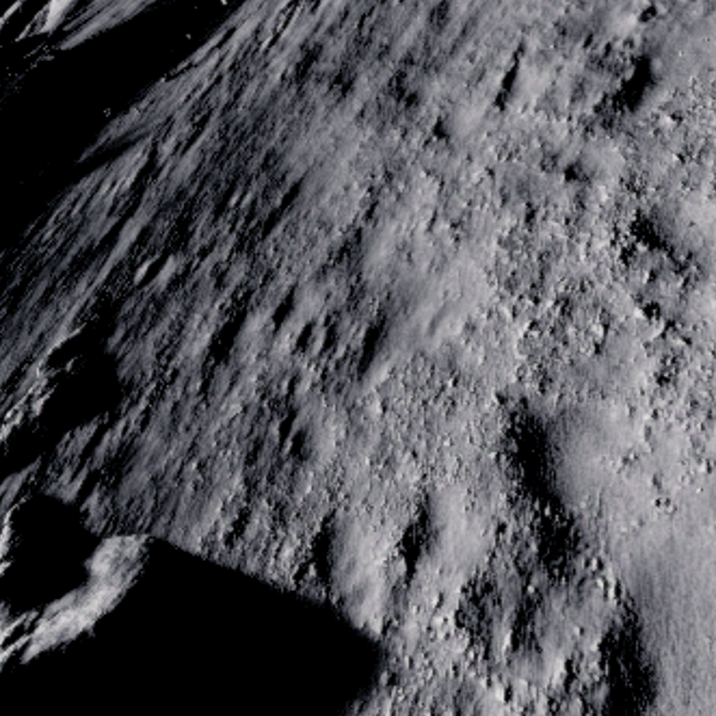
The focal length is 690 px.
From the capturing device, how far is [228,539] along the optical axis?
7.48 meters

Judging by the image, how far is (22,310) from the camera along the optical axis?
15.6 m

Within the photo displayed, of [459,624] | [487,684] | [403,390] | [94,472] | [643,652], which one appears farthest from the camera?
[94,472]

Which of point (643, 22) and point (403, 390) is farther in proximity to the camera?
point (643, 22)

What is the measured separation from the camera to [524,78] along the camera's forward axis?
8692 mm

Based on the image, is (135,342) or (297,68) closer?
(135,342)

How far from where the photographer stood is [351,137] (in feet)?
35.7

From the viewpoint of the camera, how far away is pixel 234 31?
1933 cm

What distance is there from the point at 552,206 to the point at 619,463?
299 cm

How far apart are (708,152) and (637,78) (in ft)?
5.48

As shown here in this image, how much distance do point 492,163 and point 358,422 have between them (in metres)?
3.54

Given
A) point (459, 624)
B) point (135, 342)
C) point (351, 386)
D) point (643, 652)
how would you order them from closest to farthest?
point (643, 652) < point (459, 624) < point (351, 386) < point (135, 342)

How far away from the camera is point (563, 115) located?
25.5 ft

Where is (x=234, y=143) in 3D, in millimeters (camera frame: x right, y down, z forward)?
(-2563, -4485, 13885)

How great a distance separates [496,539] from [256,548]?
2.65m

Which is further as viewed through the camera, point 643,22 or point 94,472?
point 94,472

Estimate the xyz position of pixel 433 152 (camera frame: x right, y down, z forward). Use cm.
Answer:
(104, -283, 913)

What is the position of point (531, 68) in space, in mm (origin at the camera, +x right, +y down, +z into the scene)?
(2317, -3878, 8735)

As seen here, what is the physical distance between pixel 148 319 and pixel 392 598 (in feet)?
23.6

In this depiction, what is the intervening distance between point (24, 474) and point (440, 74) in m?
8.79

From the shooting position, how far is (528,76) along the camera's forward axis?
341 inches

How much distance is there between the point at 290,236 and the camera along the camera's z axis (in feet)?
33.6

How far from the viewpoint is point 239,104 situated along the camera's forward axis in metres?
15.2
